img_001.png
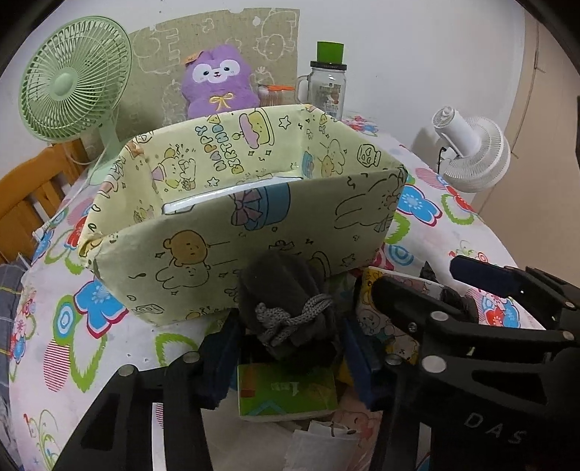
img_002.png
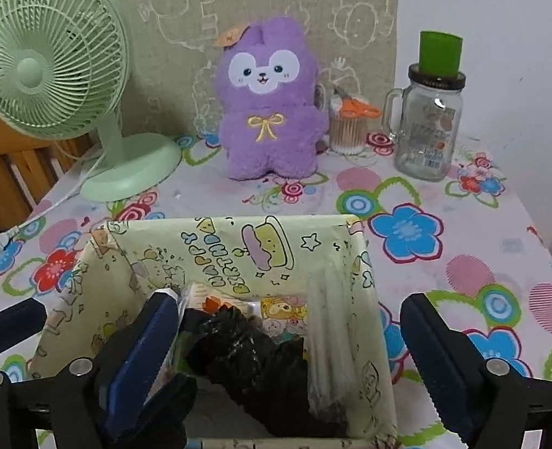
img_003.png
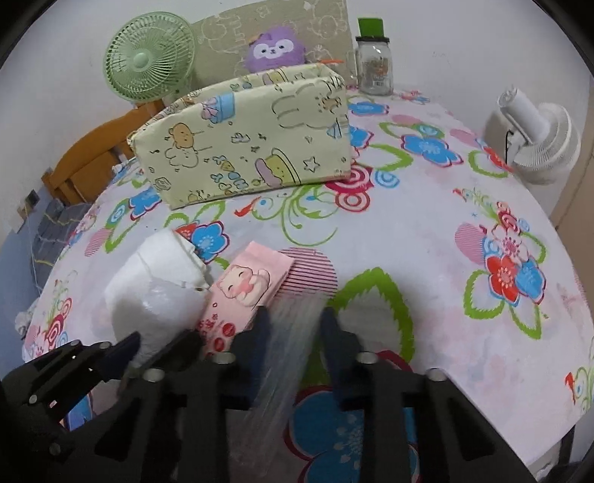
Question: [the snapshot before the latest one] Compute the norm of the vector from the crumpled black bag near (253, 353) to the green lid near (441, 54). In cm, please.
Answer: 34.9 cm

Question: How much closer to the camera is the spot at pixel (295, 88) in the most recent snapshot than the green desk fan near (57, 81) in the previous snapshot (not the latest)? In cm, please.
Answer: 13.5 cm

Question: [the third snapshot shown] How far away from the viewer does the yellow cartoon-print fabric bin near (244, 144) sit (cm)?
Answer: 17.5 cm

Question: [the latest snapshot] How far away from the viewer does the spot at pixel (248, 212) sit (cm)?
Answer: 19.9 cm

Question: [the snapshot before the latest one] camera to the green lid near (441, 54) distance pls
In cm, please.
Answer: 30.6 cm

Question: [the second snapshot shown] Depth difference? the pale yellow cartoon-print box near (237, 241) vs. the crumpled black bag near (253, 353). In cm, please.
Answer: 4.6 cm

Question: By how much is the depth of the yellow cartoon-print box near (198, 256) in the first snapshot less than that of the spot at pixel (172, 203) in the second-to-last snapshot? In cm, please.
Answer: 30.5 cm

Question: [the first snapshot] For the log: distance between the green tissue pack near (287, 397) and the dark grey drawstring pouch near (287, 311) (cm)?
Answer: 5.0 cm

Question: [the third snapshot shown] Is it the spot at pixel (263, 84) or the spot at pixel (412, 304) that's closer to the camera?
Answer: the spot at pixel (412, 304)

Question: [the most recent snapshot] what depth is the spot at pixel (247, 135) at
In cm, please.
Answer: 16.9 cm

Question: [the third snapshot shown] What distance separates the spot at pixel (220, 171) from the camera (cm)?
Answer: 19.4 cm

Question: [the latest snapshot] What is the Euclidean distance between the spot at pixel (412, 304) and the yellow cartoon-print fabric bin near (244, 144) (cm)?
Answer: 16.9 cm

